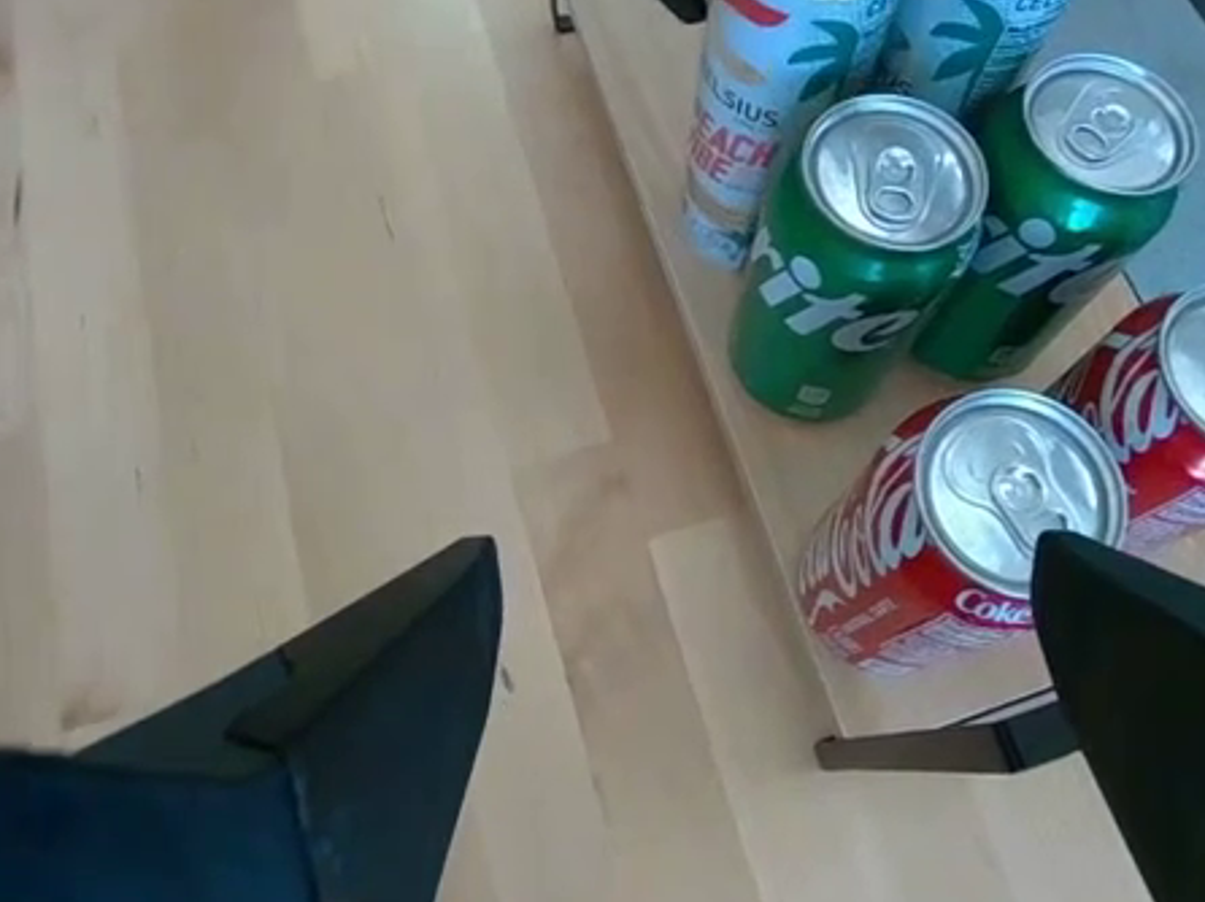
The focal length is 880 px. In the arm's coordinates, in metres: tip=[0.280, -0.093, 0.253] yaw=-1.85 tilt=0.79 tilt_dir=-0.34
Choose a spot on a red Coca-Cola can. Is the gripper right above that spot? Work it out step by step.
Red Coca-Cola can: pixel (990, 471)
Spot straight below the gripper: (660, 754)
Offset right in the image ~ 0.075 m
Offset up in the image ~ 0.056 m
Image right, in the arm's axes = (cos(yaw), sin(yaw)) = (cos(-1.85), sin(-1.85)) = (-0.276, -0.961)
Image up, in the arm's axes = (-sin(yaw), cos(yaw)) = (0.961, -0.276)
Move = offset right * image right + offset up * image up = 0.075 * (-0.276, -0.961) + 0.056 * (0.961, -0.276) = (0.033, -0.088) m
New position = tip + move = (0.280, -0.093) + (0.033, -0.088) = (0.313, -0.181) m
Length of the move = sqrt(0.033**2 + (-0.088)**2) = 0.094 m
Lined up (within 0.02 m)? 0.094 >= 0.02, so no
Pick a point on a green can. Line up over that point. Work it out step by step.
Green can: pixel (871, 225)
Spot straight below the gripper: (660, 754)
Offset right in the image ~ 0.049 m
Offset up in the image ~ 0.127 m
Image right, in the arm's axes = (cos(yaw), sin(yaw)) = (cos(-1.85), sin(-1.85)) = (-0.276, -0.961)
Image up, in the arm's axes = (-sin(yaw), cos(yaw)) = (0.961, -0.276)
Move = offset right * image right + offset up * image up = 0.049 * (-0.276, -0.961) + 0.127 * (0.961, -0.276) = (0.109, -0.082) m
New position = tip + move = (0.280, -0.093) + (0.109, -0.082) = (0.389, -0.175) m
Length of the move = sqrt(0.109**2 + (-0.082)**2) = 0.136 m
Already lined up (within 0.02 m)? 0.136 >= 0.02, so no
